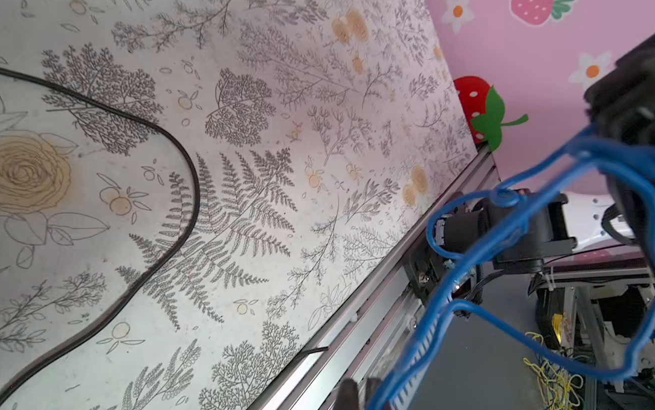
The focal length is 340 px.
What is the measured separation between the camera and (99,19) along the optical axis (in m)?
0.23

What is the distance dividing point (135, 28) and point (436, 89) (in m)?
0.44

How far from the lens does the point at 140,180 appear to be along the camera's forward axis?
0.733ft

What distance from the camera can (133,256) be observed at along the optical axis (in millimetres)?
214

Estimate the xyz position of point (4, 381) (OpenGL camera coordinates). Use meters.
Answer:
(-0.147, -0.075, -0.171)

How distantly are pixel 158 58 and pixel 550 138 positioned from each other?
635mm

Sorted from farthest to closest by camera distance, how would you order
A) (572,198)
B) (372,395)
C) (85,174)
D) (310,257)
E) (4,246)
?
(572,198) > (310,257) > (85,174) > (4,246) > (372,395)

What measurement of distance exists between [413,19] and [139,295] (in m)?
0.52

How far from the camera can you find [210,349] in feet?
0.76

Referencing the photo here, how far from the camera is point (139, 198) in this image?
0.22 m

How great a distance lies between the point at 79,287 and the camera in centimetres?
19.4

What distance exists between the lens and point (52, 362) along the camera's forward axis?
0.18m

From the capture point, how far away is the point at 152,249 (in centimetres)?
22.0

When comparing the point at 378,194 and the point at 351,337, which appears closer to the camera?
the point at 351,337

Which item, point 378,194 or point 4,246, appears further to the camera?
point 378,194

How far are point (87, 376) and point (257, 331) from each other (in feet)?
0.33

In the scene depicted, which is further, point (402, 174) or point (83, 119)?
point (402, 174)

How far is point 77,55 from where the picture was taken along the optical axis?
0.702 ft

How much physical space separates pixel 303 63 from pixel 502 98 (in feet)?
1.50

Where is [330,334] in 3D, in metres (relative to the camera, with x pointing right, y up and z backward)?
(0.004, -0.107, -0.299)

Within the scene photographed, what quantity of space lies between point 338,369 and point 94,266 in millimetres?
200

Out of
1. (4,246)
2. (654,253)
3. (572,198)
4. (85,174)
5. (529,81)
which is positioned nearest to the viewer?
(654,253)

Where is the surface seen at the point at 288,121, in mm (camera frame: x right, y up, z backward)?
(-35, 71, -312)
